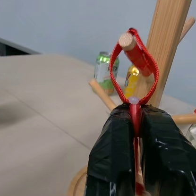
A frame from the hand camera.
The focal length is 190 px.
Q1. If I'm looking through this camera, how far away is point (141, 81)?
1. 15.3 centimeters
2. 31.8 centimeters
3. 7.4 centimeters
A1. 1.

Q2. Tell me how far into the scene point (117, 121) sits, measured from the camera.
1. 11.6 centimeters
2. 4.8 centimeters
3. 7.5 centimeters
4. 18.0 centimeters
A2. 3.

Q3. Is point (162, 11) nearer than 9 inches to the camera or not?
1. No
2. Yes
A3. 2.

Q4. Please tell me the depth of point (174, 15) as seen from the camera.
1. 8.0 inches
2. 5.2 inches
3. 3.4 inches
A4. 2.

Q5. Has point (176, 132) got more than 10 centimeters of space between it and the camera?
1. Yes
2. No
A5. 2.

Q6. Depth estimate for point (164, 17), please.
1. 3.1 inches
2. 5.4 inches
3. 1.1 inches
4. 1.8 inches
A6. 2.

